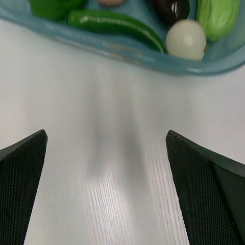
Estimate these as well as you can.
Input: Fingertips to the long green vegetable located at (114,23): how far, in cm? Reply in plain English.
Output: The Euclidean distance from the gripper fingertips to the long green vegetable located at (114,23) is 20.8 centimeters.
